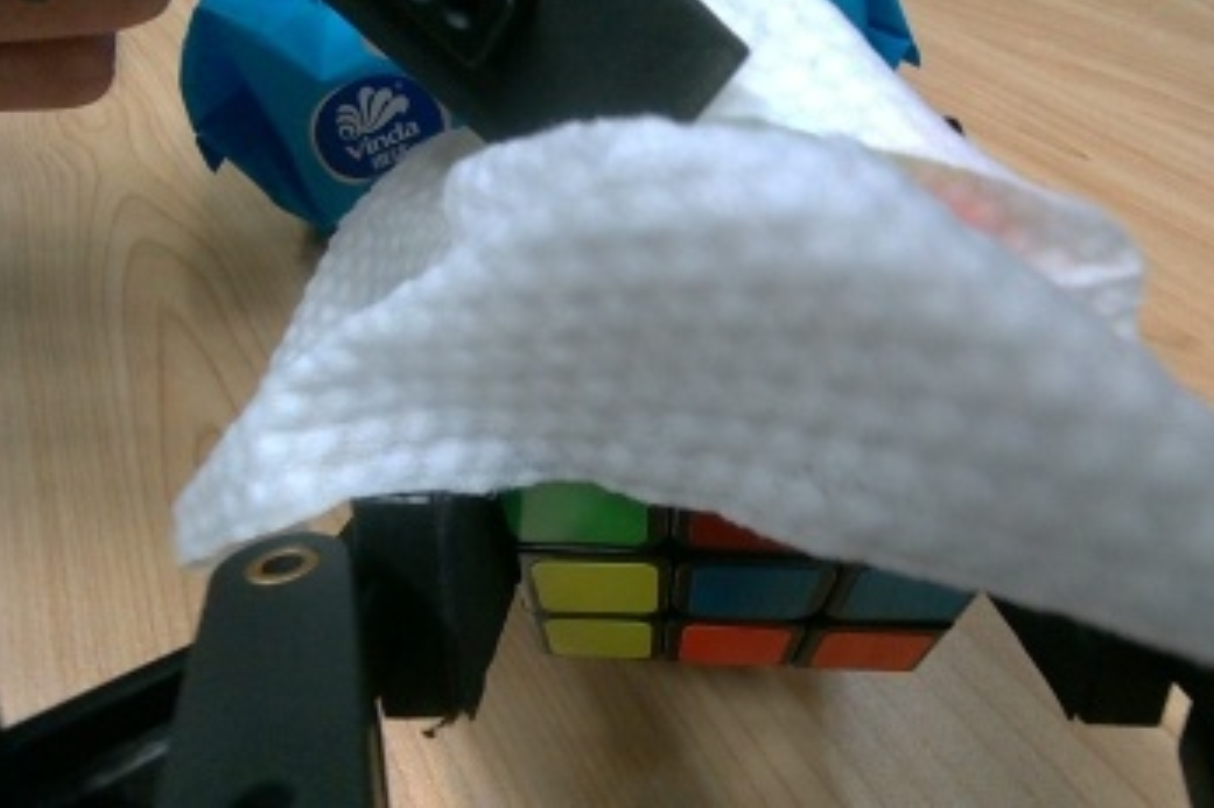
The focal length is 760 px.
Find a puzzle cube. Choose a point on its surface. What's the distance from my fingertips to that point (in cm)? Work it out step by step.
Where the fingertips would meet: at (727, 432), depth ≈ 11.2 cm
Puzzle cube: at (697, 599), depth ≈ 9.3 cm
Forward = object depth - fingertip depth = 9.3 - 11.2 = -1.9 cm
Right of the fingertips ≈ -0.5 cm
Down from the fingertips ≈ 2.0 cm
Total distance = √(forward² + right² + down²) = √((-1.9)² + (-0.5)² + 2.0²) = 2.8 cm
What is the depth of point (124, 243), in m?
0.23
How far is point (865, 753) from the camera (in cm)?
13.2
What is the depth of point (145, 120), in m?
0.28
